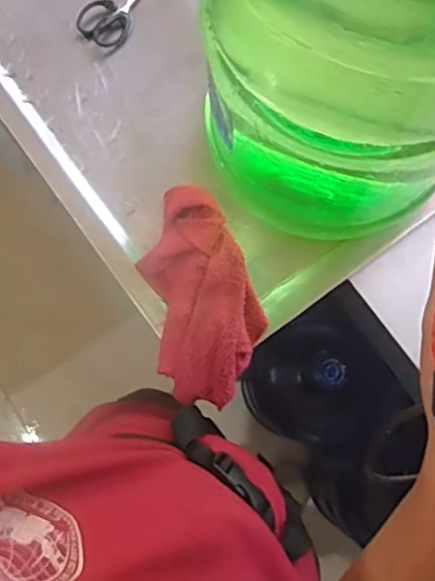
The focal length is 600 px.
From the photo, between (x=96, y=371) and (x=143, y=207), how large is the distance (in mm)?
1000

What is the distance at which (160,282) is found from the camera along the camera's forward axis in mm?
624

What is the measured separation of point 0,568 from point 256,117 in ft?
1.141

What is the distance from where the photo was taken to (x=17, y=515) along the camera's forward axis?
0.288 meters

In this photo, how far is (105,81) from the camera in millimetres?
693

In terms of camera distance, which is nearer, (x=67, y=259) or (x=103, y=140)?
(x=103, y=140)

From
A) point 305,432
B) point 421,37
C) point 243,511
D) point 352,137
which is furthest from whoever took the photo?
point 305,432

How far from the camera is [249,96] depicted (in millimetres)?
450

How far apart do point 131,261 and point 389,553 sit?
40.3 cm

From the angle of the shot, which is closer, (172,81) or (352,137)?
(352,137)

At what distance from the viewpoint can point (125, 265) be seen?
0.634 m

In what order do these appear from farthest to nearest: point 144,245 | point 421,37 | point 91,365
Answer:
point 91,365 → point 144,245 → point 421,37

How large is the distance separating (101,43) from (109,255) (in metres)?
0.261

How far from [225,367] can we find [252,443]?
0.897 m

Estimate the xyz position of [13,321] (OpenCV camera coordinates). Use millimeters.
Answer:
(-597, 92, 1727)

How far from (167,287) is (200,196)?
101 millimetres

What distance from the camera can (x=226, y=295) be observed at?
0.606 metres

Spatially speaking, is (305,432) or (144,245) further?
(305,432)

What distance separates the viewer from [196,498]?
0.439 m

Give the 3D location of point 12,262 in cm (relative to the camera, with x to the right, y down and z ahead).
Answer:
(-58.9, -7.9, 169.9)

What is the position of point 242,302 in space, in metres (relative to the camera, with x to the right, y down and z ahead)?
(0.025, 0.012, 0.610)

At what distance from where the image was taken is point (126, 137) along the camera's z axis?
2.233ft

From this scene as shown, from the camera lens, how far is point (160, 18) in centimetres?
70.6
